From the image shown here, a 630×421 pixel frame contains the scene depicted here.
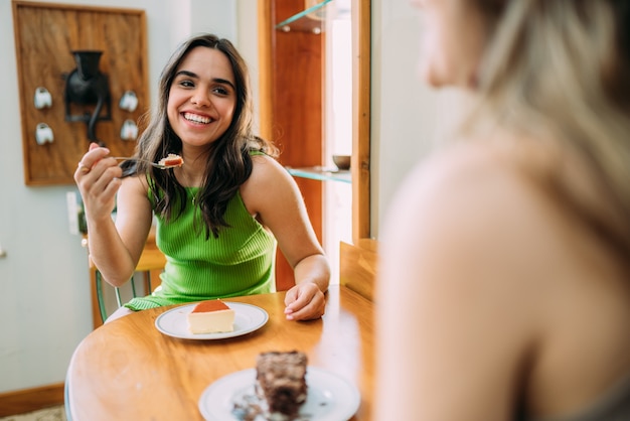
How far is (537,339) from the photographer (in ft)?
1.36

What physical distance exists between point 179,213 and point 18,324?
5.38 ft

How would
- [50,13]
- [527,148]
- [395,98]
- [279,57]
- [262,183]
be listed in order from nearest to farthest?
[527,148], [395,98], [262,183], [279,57], [50,13]

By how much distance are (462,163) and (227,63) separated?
4.99ft

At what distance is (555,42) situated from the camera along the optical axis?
41cm

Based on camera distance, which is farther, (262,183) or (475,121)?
(262,183)

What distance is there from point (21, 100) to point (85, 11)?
0.55 m

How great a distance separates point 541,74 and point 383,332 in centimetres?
24

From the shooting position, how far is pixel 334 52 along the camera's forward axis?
7.35 feet

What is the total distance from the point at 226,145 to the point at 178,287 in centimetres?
48

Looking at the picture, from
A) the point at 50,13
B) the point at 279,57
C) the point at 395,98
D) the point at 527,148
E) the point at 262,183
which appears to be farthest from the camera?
the point at 50,13

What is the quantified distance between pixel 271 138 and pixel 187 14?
0.96 m

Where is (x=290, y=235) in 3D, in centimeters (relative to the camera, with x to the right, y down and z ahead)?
(-8, 8, 176)

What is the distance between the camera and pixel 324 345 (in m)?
1.13

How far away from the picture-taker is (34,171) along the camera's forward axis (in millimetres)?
2770

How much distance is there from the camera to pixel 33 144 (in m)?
2.75

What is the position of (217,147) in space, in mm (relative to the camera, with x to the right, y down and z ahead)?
(-320, -207, 1833)

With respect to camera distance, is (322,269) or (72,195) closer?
(322,269)

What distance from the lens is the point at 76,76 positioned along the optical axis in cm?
276

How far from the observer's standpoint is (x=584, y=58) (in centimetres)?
41

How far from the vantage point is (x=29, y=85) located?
2.71 meters

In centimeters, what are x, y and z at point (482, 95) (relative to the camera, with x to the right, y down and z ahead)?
(14, -9, 46)
